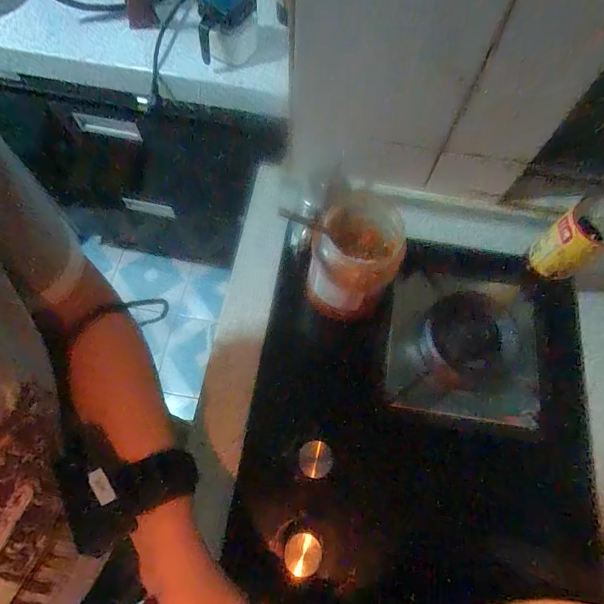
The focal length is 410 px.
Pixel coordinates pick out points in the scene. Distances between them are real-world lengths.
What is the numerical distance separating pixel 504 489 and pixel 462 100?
1.495 ft

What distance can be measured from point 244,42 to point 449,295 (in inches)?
22.29

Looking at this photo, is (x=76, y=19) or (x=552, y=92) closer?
(x=552, y=92)

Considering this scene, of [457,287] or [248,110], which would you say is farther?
[248,110]

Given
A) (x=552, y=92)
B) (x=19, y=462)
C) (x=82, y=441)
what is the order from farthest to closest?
(x=552, y=92)
(x=82, y=441)
(x=19, y=462)

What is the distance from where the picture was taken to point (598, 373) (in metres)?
0.575

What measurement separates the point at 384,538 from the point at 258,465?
0.169 m

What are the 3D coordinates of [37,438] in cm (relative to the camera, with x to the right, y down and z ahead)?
(-16.8, 8.6, 26.2)

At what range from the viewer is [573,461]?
0.492 meters

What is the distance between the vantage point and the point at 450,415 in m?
0.517

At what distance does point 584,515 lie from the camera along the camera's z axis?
0.466m

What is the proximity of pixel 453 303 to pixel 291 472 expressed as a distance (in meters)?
0.299

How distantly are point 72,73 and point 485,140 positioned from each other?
2.254 feet

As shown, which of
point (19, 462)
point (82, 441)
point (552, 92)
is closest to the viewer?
point (19, 462)

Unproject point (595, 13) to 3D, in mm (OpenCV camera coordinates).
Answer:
(255, -251, 360)

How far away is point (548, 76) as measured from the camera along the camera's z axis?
0.432 meters

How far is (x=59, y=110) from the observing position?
792 millimetres

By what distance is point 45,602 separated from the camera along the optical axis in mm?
328

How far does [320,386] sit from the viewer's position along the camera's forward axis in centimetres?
54.1

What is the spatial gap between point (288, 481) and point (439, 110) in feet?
1.573

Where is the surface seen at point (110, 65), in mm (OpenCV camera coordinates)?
(-314, -387, 678)

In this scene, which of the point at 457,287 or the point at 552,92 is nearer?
the point at 552,92

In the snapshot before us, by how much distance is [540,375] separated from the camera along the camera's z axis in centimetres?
52.5
